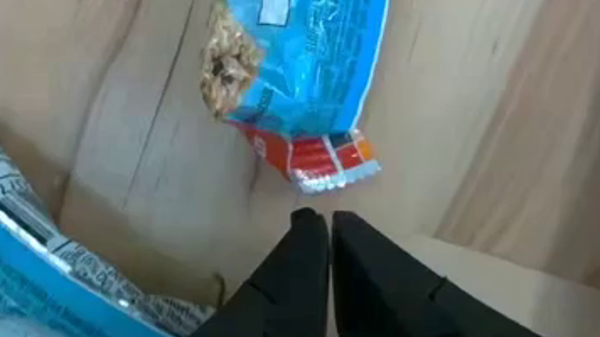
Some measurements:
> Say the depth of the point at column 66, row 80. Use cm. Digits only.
12.2
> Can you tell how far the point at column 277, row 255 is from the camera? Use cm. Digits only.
8.4
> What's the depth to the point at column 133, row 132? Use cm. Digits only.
12.2
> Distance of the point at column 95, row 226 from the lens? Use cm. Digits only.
12.1
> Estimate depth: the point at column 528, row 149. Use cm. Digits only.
12.5
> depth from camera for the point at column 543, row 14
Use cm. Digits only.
12.6
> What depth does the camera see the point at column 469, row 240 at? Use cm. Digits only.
12.4
